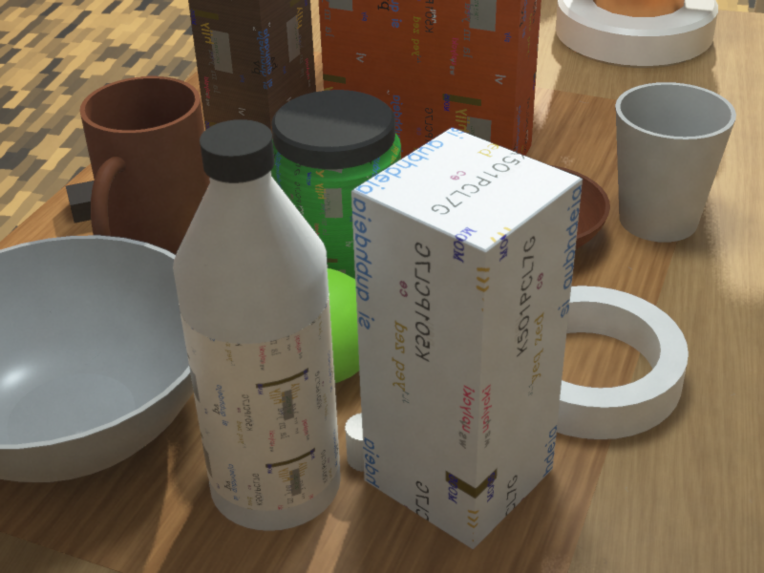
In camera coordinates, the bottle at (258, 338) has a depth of 48.5 centimeters.
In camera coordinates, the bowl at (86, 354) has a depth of 66.0 centimeters.
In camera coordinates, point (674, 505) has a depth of 56.9 centimeters.
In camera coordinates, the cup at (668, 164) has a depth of 70.6 centimeters.
